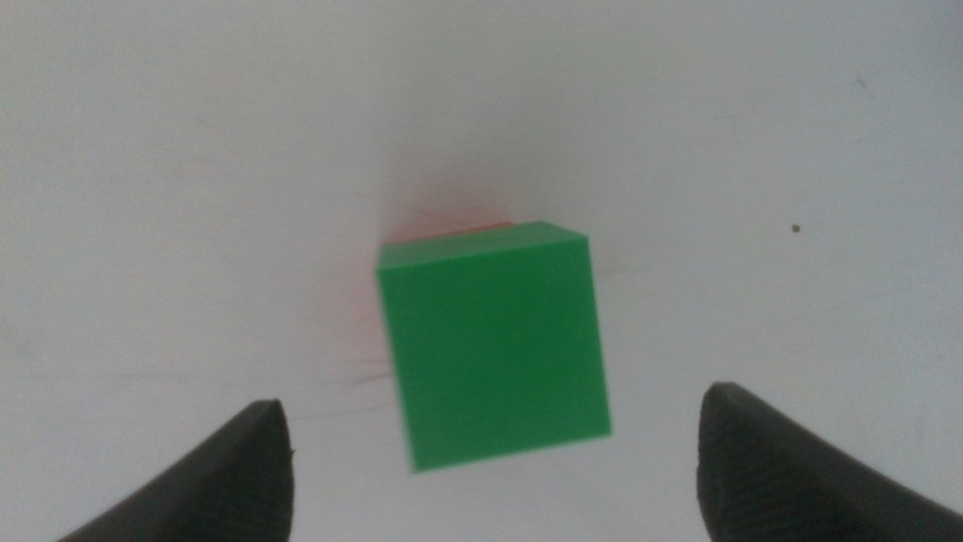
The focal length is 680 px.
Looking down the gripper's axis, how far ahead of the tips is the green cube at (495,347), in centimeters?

It's 3.6 cm.

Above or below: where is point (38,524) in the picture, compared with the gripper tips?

Point (38,524) appears below the gripper tips in the picture.

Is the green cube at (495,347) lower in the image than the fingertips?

No.

